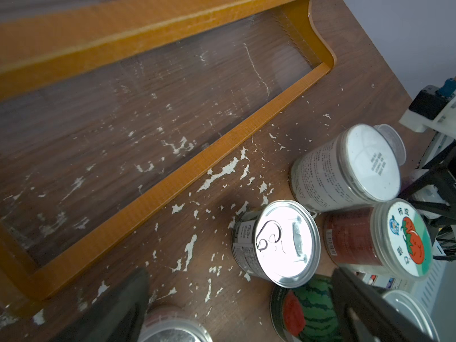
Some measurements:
<question>How far are the fingers' ends from the white-lidded jar located at 346,175? Tell me briefly.</question>
<answer>My estimate: 16.0 centimeters.</answer>
<question>is the lid located at 287,242 more right than the gripper fingers
(yes/no)</question>
<answer>yes</answer>
<question>How far past the fingertips, in the pointing direction, is the lid located at 287,242? Tell me briefly.</question>
<answer>Close to 7.2 centimeters.</answer>
